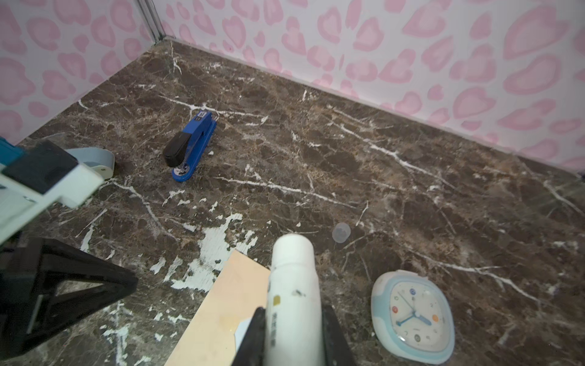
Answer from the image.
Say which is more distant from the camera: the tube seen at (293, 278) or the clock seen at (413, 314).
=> the clock
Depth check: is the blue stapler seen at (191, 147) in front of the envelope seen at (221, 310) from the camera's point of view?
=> no
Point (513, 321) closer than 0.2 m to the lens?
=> no
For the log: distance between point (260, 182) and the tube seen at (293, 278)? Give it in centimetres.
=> about 31.6 cm
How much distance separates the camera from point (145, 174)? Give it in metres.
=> about 0.397 m
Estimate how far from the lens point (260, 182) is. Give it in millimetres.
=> about 397 mm
